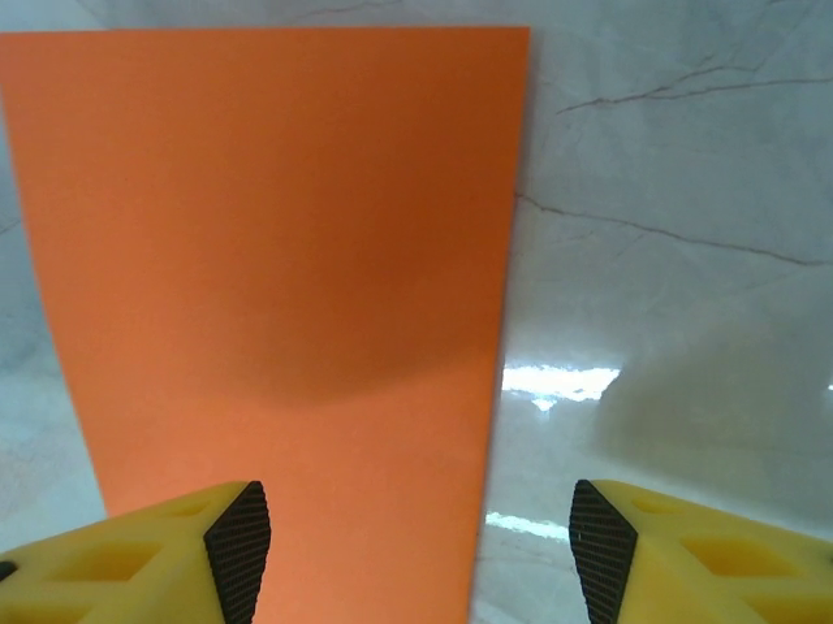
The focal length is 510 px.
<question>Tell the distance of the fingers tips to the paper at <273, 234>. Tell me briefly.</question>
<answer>About 6.2 centimeters.</answer>
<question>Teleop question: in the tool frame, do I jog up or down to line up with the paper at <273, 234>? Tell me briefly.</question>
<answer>The gripper should go up.</answer>
